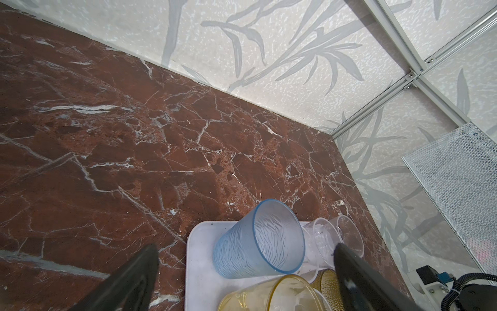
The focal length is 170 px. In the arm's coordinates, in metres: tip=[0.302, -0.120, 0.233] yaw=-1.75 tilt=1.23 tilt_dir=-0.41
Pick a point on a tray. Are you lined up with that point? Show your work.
Tray: pixel (207, 287)
Going straight down, the gripper lands at: (157, 291)
Error right in the picture ≈ 0.070 m
Error up in the picture ≈ 0.007 m
Picture right, in the arm's axes = (cos(yaw), sin(yaw)) = (cos(-1.75), sin(-1.75)) = (-0.178, -0.984)
Picture up, in the arm's axes = (-sin(yaw), cos(yaw)) = (0.984, -0.178)
Move = error right * picture right + error up * picture up = 0.070 * (-0.178, -0.984) + 0.007 * (0.984, -0.178) = (-0.006, -0.070) m
New position = tip + move = (0.302, -0.120) + (-0.006, -0.070) = (0.296, -0.190) m
Length of the move = sqrt((-0.006)^2 + (-0.070)^2) = 0.070 m
Lined up (within 0.02 m)? 0.070 >= 0.02, so no
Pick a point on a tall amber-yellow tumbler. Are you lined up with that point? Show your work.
Tall amber-yellow tumbler: pixel (285, 293)
Going straight down, the gripper lands at: (157, 291)
Error right in the picture ≈ 0.117 m
Error up in the picture ≈ -0.006 m
Picture right, in the arm's axes = (cos(yaw), sin(yaw)) = (cos(-1.75), sin(-1.75)) = (-0.178, -0.984)
Picture up, in the arm's axes = (-sin(yaw), cos(yaw)) = (0.984, -0.178)
Move = error right * picture right + error up * picture up = 0.117 * (-0.178, -0.984) + (-0.006) * (0.984, -0.178) = (-0.027, -0.114) m
New position = tip + move = (0.302, -0.120) + (-0.027, -0.114) = (0.275, -0.234) m
Length of the move = sqrt((-0.027)^2 + (-0.114)^2) = 0.117 m
Lined up (within 0.02 m)? 0.117 >= 0.02, so no
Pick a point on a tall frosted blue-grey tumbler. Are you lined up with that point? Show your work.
Tall frosted blue-grey tumbler: pixel (271, 228)
Going straight down, the gripper lands at: (157, 291)
Error right in the picture ≈ 0.124 m
Error up in the picture ≈ 0.070 m
Picture right, in the arm's axes = (cos(yaw), sin(yaw)) = (cos(-1.75), sin(-1.75)) = (-0.178, -0.984)
Picture up, in the arm's axes = (-sin(yaw), cos(yaw)) = (0.984, -0.178)
Move = error right * picture right + error up * picture up = 0.124 * (-0.178, -0.984) + 0.070 * (0.984, -0.178) = (0.047, -0.134) m
New position = tip + move = (0.302, -0.120) + (0.047, -0.134) = (0.349, -0.254) m
Length of the move = sqrt(0.047^2 + (-0.134)^2) = 0.142 m
Lined up (within 0.02 m)? 0.142 >= 0.02, so no
